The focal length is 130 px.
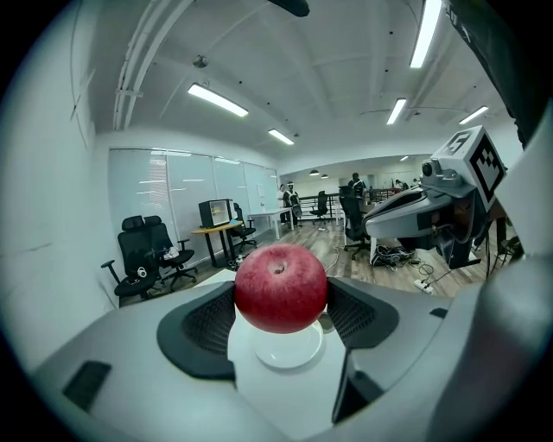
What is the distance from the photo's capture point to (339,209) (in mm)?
4319

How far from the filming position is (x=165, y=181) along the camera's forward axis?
6.146 feet

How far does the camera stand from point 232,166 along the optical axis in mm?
3282

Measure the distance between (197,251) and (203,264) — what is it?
308 mm

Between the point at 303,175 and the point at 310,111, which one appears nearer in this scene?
the point at 310,111

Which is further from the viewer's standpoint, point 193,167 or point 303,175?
point 303,175

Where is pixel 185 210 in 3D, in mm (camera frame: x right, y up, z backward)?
(-1818, 179, -2238)

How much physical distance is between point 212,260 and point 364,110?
18.895ft

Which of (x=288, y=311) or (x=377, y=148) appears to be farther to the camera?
(x=377, y=148)

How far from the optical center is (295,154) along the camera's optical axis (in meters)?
4.774

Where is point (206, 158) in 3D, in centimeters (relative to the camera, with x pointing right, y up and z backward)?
(-164.5, 139.9, -259.9)

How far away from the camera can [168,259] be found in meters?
1.557

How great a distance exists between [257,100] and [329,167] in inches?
137.61

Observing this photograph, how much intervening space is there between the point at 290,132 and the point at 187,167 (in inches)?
145.55

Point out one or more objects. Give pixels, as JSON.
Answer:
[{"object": "apple", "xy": [281, 287]}, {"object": "plate", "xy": [281, 346]}]

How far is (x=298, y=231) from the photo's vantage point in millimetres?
3864

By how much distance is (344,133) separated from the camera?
3755 millimetres

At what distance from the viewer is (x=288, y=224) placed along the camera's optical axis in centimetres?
473.4
